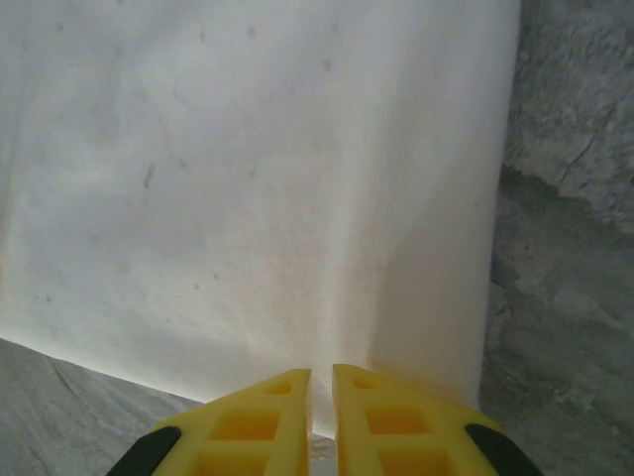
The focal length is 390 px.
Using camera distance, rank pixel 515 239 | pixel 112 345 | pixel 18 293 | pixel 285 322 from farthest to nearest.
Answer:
pixel 18 293 > pixel 112 345 > pixel 285 322 > pixel 515 239

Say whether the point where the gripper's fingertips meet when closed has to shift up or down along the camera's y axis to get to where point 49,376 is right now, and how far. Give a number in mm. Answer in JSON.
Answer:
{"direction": "down", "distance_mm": 33}

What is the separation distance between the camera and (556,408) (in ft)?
0.285

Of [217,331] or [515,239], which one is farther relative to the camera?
[217,331]

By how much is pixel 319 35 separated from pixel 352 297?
0.069 meters

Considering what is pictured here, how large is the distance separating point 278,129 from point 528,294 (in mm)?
76

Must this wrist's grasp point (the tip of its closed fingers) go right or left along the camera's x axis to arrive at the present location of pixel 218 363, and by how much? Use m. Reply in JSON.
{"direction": "left", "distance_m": 0.032}

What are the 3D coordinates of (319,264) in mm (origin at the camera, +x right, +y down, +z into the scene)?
(0, 7, 107)

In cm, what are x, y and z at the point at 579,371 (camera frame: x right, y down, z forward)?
(5.7, 2.9, 8.4)

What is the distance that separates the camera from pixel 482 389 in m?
0.094

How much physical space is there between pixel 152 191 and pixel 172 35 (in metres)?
0.051

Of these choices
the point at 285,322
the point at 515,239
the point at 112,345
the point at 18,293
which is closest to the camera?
the point at 515,239

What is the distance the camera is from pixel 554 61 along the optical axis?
3.25 inches

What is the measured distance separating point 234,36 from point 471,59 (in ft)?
0.220

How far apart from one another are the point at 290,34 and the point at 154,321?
0.099 metres

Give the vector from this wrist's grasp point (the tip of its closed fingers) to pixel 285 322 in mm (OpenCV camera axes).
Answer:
(-10, -11, 19)

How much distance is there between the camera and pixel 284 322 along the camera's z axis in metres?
0.112

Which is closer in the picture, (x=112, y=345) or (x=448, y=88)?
(x=448, y=88)

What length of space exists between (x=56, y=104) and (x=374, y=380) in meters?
0.156

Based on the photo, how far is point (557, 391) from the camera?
0.087 m

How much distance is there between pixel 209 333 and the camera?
12.2 cm

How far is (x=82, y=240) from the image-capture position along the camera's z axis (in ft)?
0.472

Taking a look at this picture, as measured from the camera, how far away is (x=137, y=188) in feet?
0.435

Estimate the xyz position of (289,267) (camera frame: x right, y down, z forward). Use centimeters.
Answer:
(-0.8, 0.8, 11.1)

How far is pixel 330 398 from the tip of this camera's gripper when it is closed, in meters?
0.017

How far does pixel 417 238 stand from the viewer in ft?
0.313
